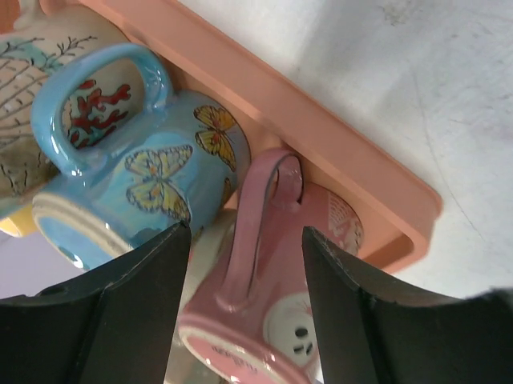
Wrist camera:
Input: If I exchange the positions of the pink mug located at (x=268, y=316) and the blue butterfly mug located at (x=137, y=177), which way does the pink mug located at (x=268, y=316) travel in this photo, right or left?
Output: left
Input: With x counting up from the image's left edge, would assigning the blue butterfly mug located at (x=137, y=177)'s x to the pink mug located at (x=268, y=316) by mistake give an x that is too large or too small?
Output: too small
